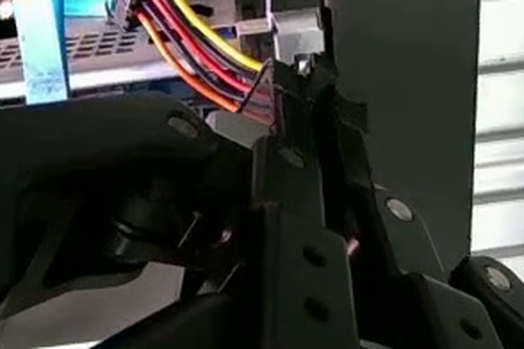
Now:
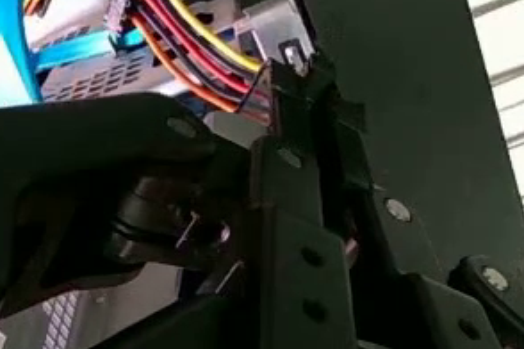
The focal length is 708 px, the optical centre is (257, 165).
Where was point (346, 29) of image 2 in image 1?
[362, 56]
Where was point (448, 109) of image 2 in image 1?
[429, 155]
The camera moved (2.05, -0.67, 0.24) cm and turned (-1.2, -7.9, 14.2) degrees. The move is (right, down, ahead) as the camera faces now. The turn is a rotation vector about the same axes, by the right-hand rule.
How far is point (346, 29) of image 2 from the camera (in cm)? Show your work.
Same point in image 1: (362, 56)
Lens distortion: small
Corrected for the turn = (362, 56) rotated by (1.2, 7.9, -14.2) degrees = (431, 2)
Parallax in x = 431 - 346 = 85 px
Pixels from centre = 431 - 257 = 174 px
Depth = (focal length × move right - pixels from centre × move ahead) / parallax = (708 × 2.05 - 174 × 0.24) / 85 = (1451.4 - 41.76) / 85 = 1409.64 / 85 = 16.6 cm
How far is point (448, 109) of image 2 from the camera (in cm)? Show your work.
Same point in image 1: (429, 155)
Lens distortion: small
Corrected for the turn = (429, 155) rotated by (1.2, 7.9, -14.2) degrees = (526, 83)
Parallax in x = 526 - 448 = 78 px
Pixels from centre = 526 - 257 = 269 px
Depth = (focal length × move right - pixels from centre × move ahead) / parallax = (708 × 2.05 - 269 × 0.24) / 78 = (1451.4 - 64.56) / 78 = 1386.84 / 78 = 17.8 cm
